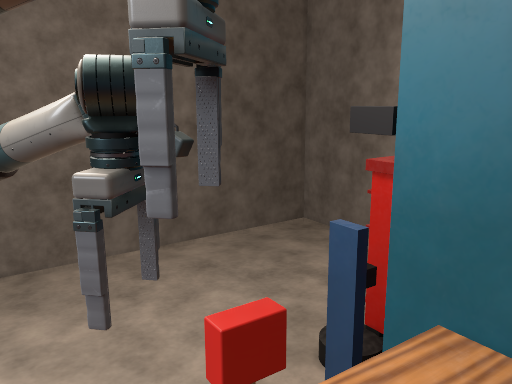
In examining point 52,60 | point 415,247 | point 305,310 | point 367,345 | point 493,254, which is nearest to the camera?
point 493,254

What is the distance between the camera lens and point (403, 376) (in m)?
0.910

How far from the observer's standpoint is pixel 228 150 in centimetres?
459.8

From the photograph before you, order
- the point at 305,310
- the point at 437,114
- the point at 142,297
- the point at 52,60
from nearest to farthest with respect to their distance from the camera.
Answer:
1. the point at 437,114
2. the point at 305,310
3. the point at 142,297
4. the point at 52,60

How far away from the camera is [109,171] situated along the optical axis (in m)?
0.477

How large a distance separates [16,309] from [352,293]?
8.189 feet

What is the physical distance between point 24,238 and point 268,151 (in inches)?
101.86

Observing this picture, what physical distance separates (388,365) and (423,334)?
0.587ft

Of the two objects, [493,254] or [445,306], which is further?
[445,306]

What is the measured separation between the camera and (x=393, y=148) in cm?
413.4

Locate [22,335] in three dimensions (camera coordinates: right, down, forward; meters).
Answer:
(-1.452, 0.892, 2.685)

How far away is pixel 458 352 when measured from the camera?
996mm

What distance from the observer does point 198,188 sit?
4471 mm

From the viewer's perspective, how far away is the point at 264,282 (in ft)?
11.327

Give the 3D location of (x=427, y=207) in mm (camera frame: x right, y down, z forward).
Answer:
(471, 43, 1185)

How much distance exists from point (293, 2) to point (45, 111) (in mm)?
4448

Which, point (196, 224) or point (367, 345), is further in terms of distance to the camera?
point (196, 224)

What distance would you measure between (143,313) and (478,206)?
2.439m

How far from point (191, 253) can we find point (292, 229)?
1284mm

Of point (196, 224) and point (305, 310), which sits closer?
point (305, 310)

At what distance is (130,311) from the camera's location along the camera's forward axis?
2.986m

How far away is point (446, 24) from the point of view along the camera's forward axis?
1078 mm

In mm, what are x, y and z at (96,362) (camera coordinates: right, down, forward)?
(-888, 949, 2403)
